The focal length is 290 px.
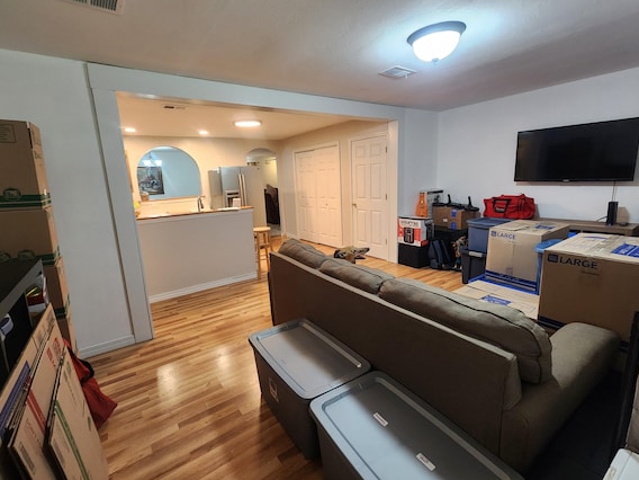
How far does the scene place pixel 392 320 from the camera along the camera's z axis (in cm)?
135

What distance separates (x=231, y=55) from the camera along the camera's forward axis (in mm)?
2160

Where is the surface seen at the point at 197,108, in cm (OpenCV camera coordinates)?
(-154, -165, 353)

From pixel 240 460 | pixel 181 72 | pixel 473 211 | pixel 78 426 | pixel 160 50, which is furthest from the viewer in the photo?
pixel 473 211

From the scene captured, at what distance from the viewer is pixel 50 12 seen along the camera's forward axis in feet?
4.86

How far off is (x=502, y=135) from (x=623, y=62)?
4.43ft

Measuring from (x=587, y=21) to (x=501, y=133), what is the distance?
7.62 ft

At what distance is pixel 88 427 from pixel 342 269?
138 cm

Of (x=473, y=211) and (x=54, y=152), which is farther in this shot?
(x=473, y=211)

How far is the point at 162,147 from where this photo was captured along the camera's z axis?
556 centimetres

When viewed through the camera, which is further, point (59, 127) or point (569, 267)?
point (59, 127)

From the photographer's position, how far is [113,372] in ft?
7.28

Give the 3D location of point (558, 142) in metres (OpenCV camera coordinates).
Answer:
(2.87, -1.18, 3.62)

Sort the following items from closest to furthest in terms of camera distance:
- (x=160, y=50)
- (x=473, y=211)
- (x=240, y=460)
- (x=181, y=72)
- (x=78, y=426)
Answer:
(x=78, y=426), (x=240, y=460), (x=160, y=50), (x=181, y=72), (x=473, y=211)

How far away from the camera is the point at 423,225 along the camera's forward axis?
4.33 meters

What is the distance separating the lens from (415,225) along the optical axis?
14.3ft

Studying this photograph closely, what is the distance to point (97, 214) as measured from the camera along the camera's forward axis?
2.30 metres

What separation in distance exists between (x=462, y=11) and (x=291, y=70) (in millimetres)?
1363

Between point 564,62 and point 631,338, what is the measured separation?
3086 mm

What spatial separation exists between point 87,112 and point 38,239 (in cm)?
109

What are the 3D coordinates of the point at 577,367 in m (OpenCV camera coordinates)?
(1.01, 0.50, 1.21)

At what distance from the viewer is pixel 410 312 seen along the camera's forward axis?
4.29 ft

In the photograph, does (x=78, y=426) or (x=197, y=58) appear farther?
(x=197, y=58)
